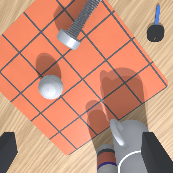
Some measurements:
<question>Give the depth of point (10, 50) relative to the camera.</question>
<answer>33.2 centimetres from the camera.</answer>
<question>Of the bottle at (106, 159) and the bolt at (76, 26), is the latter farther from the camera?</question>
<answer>no</answer>
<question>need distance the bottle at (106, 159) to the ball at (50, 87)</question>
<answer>I get 16.5 centimetres.</answer>
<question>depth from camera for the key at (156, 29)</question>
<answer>Its depth is about 30.8 centimetres.</answer>
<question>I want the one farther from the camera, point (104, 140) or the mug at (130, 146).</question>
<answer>Point (104, 140), I'd say.</answer>
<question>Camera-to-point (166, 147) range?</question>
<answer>I'd say 38.4 centimetres.</answer>
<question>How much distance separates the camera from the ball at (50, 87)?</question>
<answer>It's roughly 30.7 centimetres from the lens.</answer>
